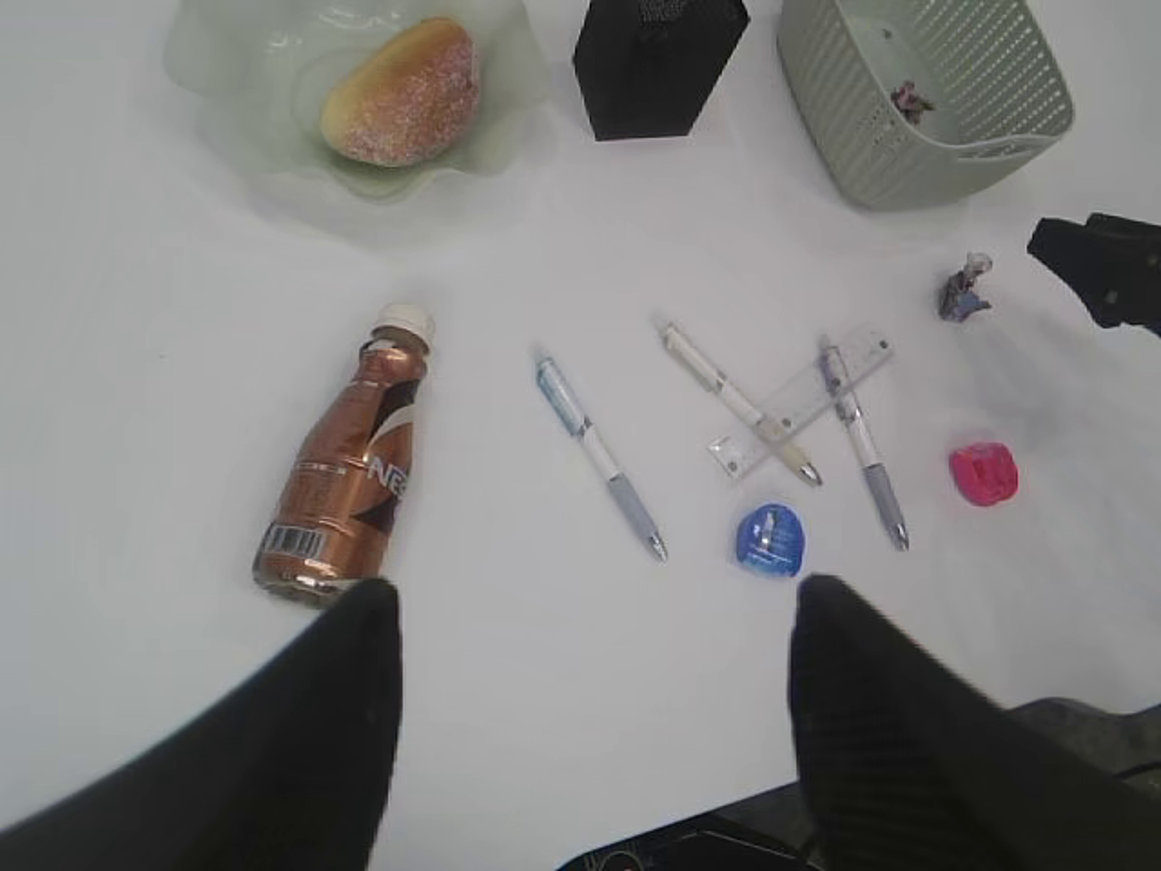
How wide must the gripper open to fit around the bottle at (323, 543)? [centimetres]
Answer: 5.3
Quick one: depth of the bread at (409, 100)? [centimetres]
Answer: 52.3
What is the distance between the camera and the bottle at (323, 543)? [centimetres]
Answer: 41.8
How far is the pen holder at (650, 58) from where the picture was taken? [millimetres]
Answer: 554
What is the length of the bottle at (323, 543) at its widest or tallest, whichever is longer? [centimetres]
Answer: 16.6
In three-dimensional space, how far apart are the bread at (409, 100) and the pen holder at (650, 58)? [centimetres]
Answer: 15.1
